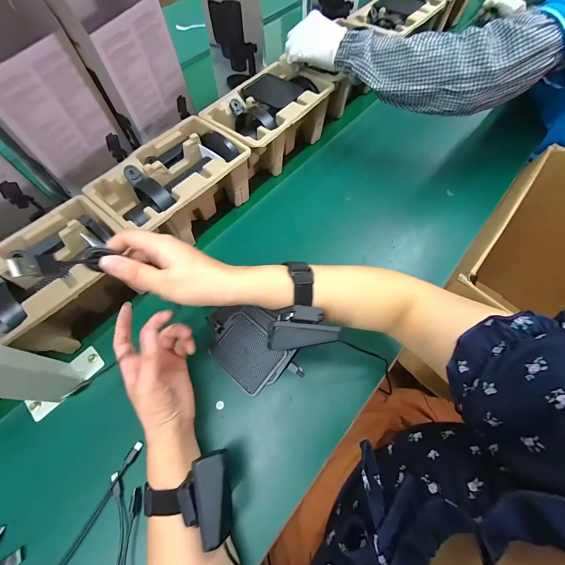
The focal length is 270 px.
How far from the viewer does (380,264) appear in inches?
18.06

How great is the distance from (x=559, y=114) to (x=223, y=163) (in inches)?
26.25

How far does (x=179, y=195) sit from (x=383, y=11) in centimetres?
69.8

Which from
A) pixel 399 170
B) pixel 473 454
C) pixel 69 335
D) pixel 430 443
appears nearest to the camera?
pixel 473 454

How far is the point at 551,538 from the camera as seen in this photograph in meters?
0.133

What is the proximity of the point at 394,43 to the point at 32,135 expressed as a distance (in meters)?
0.554

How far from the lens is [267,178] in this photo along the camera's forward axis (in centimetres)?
56.6

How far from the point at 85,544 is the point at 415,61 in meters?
0.765

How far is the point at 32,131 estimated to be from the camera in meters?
0.379

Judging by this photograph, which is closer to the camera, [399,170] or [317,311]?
[317,311]

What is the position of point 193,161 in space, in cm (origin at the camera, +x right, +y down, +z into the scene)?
(-15.4, -21.0, 46.8)

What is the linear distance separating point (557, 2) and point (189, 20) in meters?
0.921

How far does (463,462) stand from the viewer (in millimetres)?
204

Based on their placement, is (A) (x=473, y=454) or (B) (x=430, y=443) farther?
(B) (x=430, y=443)

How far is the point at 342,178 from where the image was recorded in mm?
540

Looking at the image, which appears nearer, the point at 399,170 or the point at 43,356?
the point at 43,356

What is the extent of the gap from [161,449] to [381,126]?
0.707 metres

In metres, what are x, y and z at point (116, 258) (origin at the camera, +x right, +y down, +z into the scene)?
(-0.146, -0.021, 0.238)

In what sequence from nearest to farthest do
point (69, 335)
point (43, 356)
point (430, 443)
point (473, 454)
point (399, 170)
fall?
point (473, 454)
point (430, 443)
point (43, 356)
point (69, 335)
point (399, 170)

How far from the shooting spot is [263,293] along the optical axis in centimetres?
26.4

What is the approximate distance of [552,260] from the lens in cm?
66.0

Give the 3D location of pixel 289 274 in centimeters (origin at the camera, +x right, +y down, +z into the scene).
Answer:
(0.7, -0.8, 27.2)

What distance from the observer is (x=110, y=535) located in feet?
0.969
